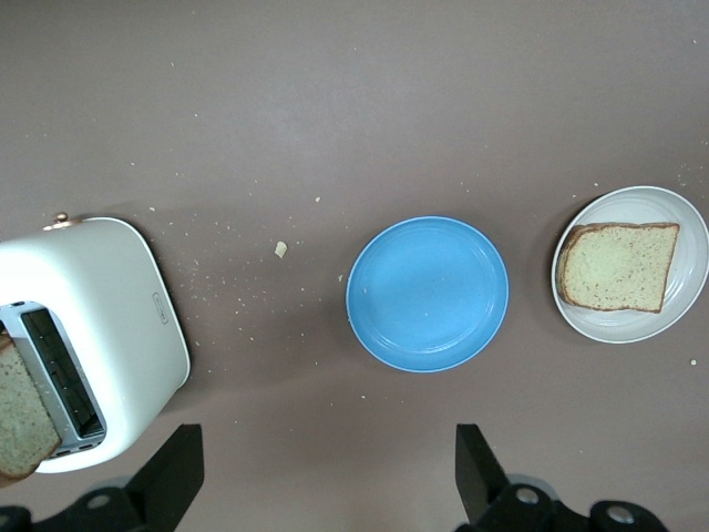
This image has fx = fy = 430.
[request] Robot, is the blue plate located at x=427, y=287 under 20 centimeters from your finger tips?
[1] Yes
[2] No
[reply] 2
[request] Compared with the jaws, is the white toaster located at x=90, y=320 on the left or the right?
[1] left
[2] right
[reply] 1
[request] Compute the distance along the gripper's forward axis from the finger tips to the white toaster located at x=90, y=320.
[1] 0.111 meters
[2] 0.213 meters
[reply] 2
